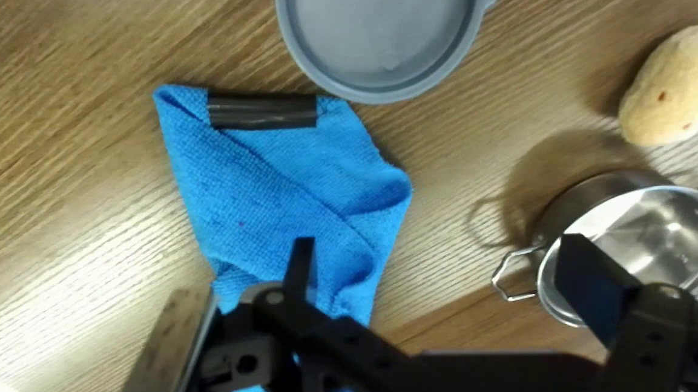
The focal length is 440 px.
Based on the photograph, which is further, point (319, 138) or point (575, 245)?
point (319, 138)

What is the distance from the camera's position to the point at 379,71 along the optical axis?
0.197 metres

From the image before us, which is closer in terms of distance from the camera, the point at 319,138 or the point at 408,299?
the point at 319,138

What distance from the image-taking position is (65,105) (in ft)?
0.686

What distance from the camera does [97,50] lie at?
19.7 centimetres

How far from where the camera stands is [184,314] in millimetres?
104

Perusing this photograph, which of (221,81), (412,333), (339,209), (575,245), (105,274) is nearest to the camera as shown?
(575,245)

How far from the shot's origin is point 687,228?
23.8cm

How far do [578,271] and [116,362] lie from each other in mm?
294

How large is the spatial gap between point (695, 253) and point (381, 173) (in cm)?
17.9

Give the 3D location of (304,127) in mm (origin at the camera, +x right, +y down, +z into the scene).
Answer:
(-21, -32, 210)

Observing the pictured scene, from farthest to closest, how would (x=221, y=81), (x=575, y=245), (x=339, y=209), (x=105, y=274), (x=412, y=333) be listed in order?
1. (x=412, y=333)
2. (x=105, y=274)
3. (x=339, y=209)
4. (x=221, y=81)
5. (x=575, y=245)

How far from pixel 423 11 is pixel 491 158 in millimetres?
85

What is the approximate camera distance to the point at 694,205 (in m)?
0.221

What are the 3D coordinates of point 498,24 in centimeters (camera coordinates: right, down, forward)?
(6.6, -7.6, 19.6)

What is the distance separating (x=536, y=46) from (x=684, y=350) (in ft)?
0.504

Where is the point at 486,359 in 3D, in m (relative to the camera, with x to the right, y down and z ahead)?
(0.029, 0.035, 0.092)

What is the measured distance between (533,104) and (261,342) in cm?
17.4

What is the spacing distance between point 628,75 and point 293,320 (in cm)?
20.1

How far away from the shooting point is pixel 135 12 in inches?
7.44

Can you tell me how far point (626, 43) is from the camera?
20.1cm

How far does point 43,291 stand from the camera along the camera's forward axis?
0.268m

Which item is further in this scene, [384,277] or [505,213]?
[384,277]
